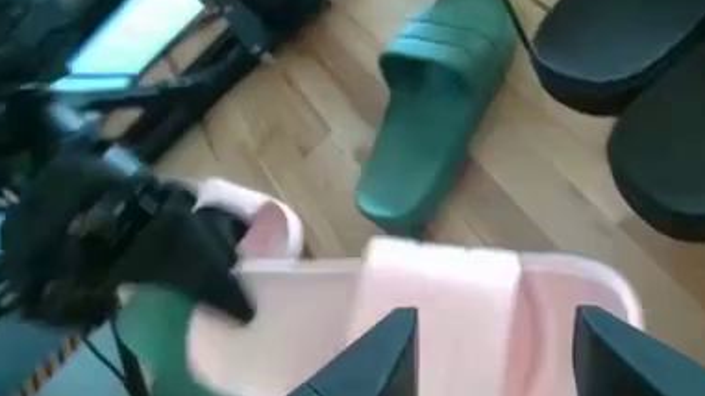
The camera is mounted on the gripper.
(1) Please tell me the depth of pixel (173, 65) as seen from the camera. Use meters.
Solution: 0.877 m
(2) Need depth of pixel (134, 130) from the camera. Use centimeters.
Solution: 83.4 cm
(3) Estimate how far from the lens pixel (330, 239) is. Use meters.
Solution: 0.595 m
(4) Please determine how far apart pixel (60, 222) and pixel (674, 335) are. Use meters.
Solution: 0.389 m
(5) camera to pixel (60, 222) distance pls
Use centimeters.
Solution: 35.5 cm
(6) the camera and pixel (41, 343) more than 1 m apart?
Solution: Yes
